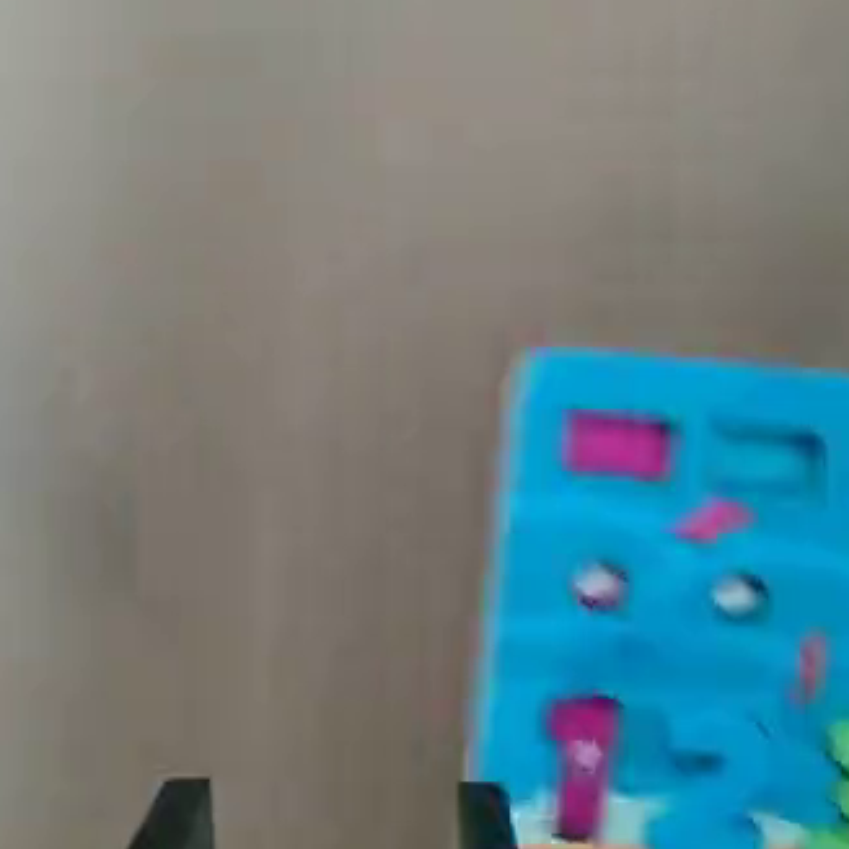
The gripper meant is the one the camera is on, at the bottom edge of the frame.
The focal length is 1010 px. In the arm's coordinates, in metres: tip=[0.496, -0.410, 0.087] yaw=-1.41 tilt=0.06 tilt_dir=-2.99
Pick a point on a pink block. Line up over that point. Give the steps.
Pink block: pixel (601, 441)
Where the gripper would land: (362, 645)
Gap right in the picture ≈ 0.055 m
Gap up in the picture ≈ 0.050 m
Picture right, in the arm's axes = (cos(yaw), sin(yaw)) = (cos(-1.41), sin(-1.41)) = (0.160, -0.987)
Picture up, in the arm's axes = (-sin(yaw), cos(yaw)) = (0.987, 0.160)
Move = gap right × picture right + gap up × picture up = 0.055 × (0.160, -0.987) + 0.050 × (0.987, 0.160) = (0.058, -0.046) m
New position = tip + move = (0.496, -0.410) + (0.058, -0.046) = (0.554, -0.456) m
Length of the move = √(0.058² + (-0.046)²) = 0.074 m
Lined up already (within 0.02 m)? 0.074 ≥ 0.02, so no
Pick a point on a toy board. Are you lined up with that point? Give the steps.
Toy board: pixel (847, 666)
Where the gripper would land: (362, 645)
Gap right in the picture ≈ 0.114 m
Gap up in the picture ≈ -0.003 m
Picture right, in the arm's axes = (cos(yaw), sin(yaw)) = (cos(-1.41), sin(-1.41)) = (0.160, -0.987)
Picture up, in the arm's axes = (-sin(yaw), cos(yaw)) = (0.987, 0.160)
Move = gap right × picture right + gap up × picture up = 0.114 × (0.160, -0.987) + (-0.003) × (0.987, 0.160) = (0.015, -0.113) m
New position = tip + move = (0.496, -0.410) + (0.015, -0.113) = (0.511, -0.523) m
Length of the move = √(0.015² + (-0.113)²) = 0.114 m
Lined up (within 0.02 m)? 0.114 ≥ 0.02, so no
